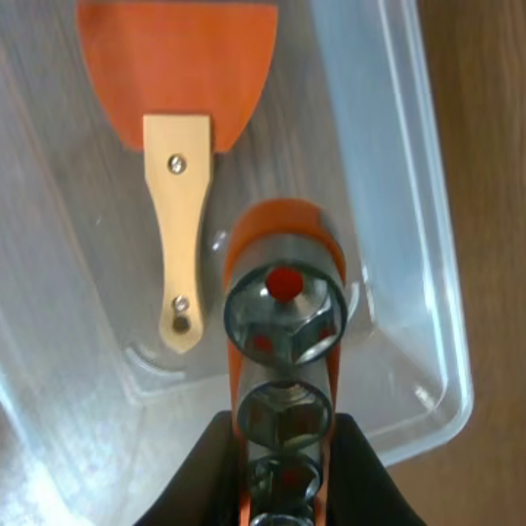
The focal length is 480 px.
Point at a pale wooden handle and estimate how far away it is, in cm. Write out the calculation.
Location: (177, 133)
Edges: (177, 116), (177, 351)
Size in the image = 351 − 116 = 235 px
Real size ≈ 12.9 cm
Distance = focal length × real size / size in the image = 480 × 12.9 / 235 = 26.3 cm
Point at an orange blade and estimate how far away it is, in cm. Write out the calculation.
Location: (177, 53)
Edges: (90, 74), (265, 77)
Size in the image = √((265 − 90)² + (77 − 74)²) = 175 px
Real size ≈ 8.8 cm
Distance = focal length × real size / size in the image = 480 × 8.8 / 175 = 24.1 cm
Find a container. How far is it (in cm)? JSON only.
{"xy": [15, 173], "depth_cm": 25.6}
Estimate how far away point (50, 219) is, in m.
0.26
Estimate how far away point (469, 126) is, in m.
0.28
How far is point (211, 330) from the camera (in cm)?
29.2
